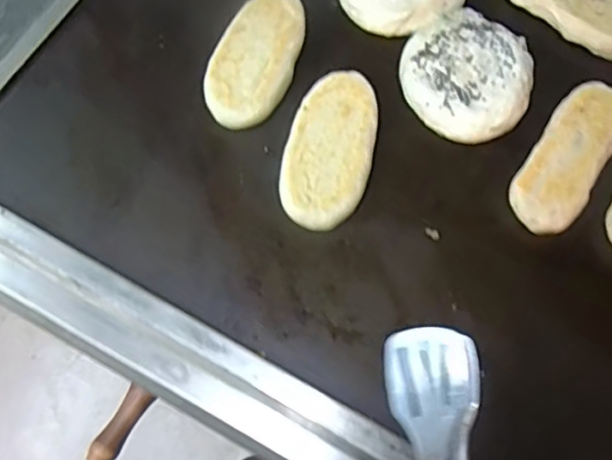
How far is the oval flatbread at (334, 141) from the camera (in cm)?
53.0
